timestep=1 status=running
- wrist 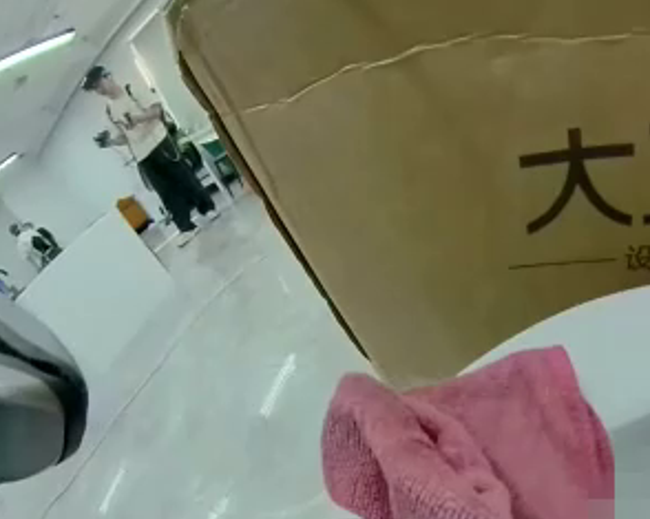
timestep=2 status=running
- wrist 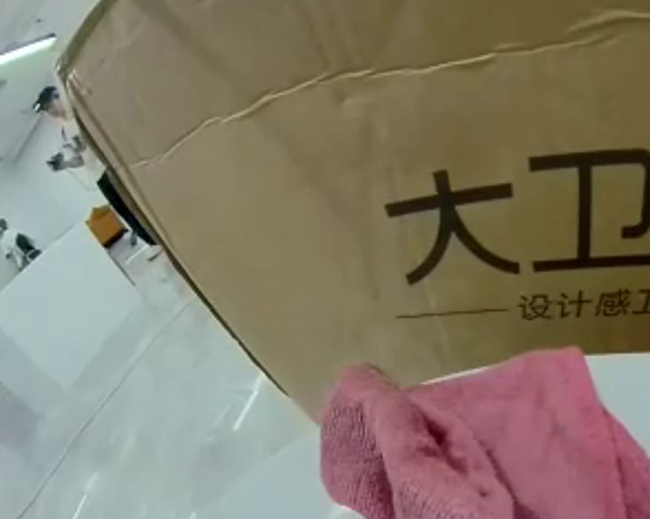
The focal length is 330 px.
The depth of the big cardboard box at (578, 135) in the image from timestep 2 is 15 centimetres.
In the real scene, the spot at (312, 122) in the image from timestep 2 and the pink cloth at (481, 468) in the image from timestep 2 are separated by 20 centimetres, point to point.
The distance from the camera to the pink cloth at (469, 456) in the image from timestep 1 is 8 centimetres.
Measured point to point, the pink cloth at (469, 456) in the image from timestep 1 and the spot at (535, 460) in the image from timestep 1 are 3 centimetres apart.
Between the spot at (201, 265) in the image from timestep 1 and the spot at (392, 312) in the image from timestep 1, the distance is 203 centimetres.
